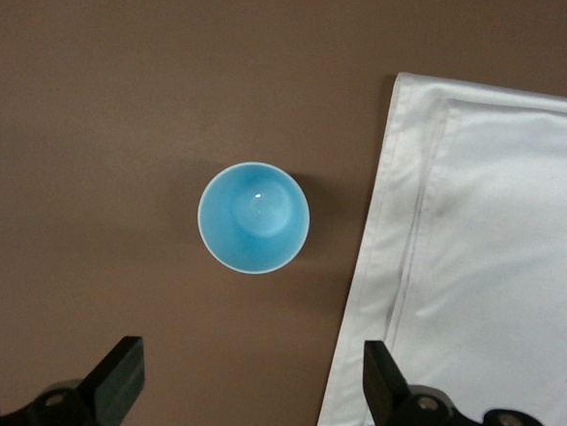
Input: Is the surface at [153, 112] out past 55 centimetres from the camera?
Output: No
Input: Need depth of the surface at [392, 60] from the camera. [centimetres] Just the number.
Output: 32.2
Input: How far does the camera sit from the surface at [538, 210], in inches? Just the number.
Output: 13.0
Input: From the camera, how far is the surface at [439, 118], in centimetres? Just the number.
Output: 32.1
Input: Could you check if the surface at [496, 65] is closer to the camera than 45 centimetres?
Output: Yes
